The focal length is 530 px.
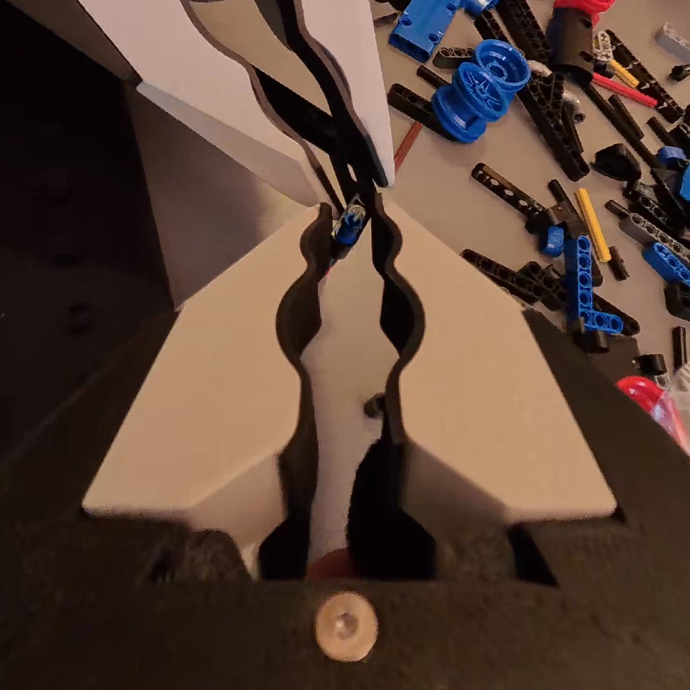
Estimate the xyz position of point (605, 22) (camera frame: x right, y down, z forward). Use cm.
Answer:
(17.3, -21.4, 31.8)

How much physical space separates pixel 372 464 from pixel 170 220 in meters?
0.11

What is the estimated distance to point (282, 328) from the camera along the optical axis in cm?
9.2

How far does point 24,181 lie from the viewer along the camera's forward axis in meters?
0.16

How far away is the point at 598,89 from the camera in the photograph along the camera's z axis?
0.951 feet

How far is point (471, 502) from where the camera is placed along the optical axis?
70mm

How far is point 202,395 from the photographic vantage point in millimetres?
80

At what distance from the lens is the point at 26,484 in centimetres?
7.0

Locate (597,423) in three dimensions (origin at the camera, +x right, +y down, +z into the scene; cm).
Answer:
(3.5, 1.0, 7.6)

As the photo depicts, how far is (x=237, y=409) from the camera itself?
78mm

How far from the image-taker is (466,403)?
0.08 meters

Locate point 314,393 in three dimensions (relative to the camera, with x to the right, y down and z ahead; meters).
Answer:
(-0.010, 0.014, 0.183)

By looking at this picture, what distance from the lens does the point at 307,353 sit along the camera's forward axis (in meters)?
0.19
